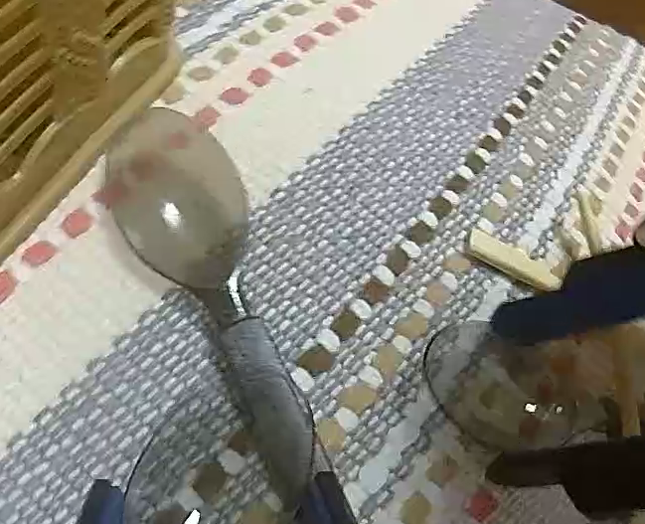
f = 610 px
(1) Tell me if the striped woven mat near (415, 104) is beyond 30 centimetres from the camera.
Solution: no
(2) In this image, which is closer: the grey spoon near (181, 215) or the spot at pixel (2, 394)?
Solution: the spot at pixel (2, 394)
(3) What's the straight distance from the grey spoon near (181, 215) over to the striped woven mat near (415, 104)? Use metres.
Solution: 0.098 metres
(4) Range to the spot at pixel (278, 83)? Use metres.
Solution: 0.192 metres
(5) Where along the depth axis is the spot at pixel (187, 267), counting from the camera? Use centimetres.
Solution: 14.4 centimetres
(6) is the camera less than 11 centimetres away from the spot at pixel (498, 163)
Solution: no
